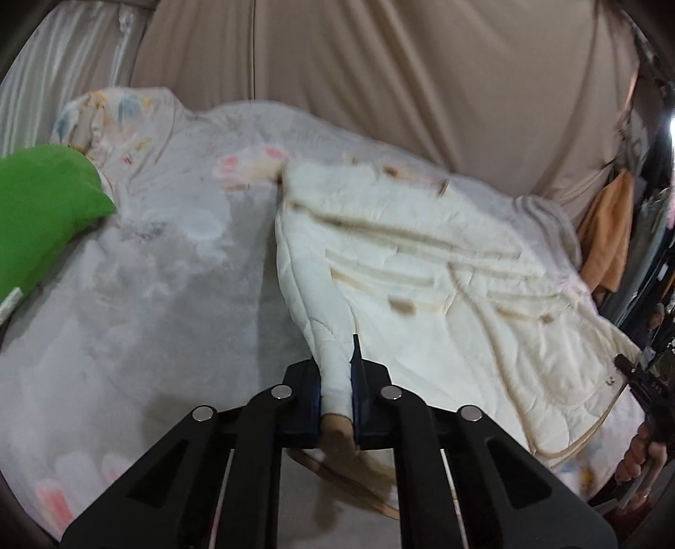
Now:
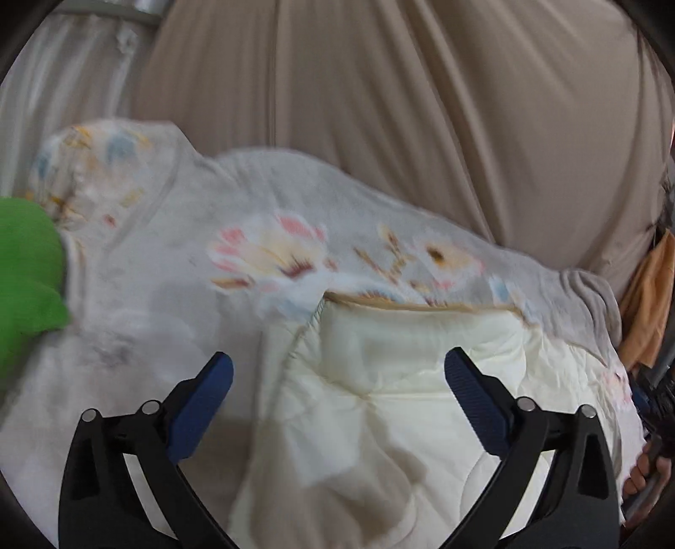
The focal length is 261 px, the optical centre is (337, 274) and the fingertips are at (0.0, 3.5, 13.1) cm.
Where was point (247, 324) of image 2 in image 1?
[251, 207]
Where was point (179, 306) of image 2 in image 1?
[196, 202]
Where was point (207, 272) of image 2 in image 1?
[214, 183]
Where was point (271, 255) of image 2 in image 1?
[261, 172]
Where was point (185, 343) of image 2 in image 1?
[206, 220]
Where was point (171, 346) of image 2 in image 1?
[195, 223]
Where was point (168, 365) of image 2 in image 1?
[196, 232]
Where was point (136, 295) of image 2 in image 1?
[161, 201]
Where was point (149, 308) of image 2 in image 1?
[172, 206]
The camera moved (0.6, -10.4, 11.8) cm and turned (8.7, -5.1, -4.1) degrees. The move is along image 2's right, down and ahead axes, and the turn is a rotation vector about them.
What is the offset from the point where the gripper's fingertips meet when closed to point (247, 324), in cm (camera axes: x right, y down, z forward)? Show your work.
In image 1: (251, 207)
Lens distortion: too large to triangulate
Estimated depth ≈ 26.9 cm
Right of the camera ≈ -9.7 cm
Down from the camera ≈ 5.4 cm
Offset = (right, down, depth) - fingertips = (-9.7, 5.4, 26.9) - (0.0, 3.5, 13.1) = (-9.7, 1.9, 13.8) cm
Would closing now pinch that exact spot? no
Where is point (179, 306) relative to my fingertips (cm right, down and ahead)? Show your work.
In image 1: (196, 202)
Lens distortion: too large to triangulate
Estimated depth ≈ 25.6 cm
Right of the camera ≈ -18.0 cm
Down from the camera ≈ 3.6 cm
Offset = (right, down, depth) - fingertips = (-18.0, 3.6, 25.6) - (0.0, 3.5, 13.1) = (-18.0, 0.1, 12.5) cm
Would closing now pinch that exact spot? no
